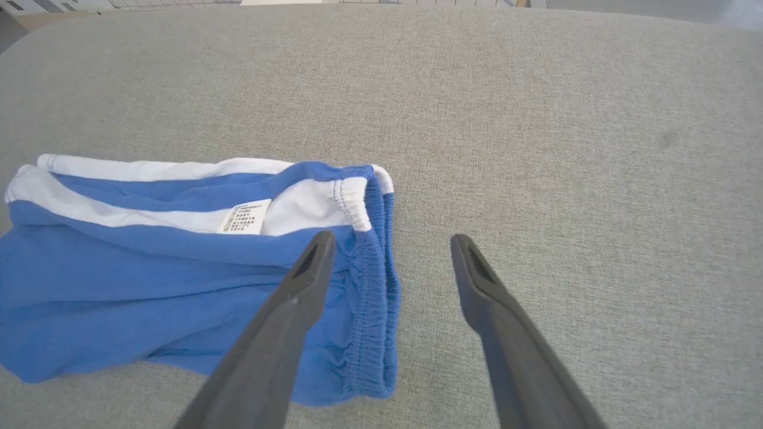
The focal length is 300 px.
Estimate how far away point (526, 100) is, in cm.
22.3
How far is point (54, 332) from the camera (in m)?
0.17
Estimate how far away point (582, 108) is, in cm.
21.6
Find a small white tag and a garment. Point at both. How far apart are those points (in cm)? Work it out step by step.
Small white tag: at (242, 222), depth ~ 17.2 cm
Garment: at (133, 285), depth ~ 17.0 cm
Gap in the image plane ~ 7.5 cm
Depth gap = 17.2 - 17.0 = 0.2 cm
Total distance = sqrt(gap in the image plane**2 + depth gap**2) = sqrt(7.5**2 + 0.2**2) = 7.5 cm
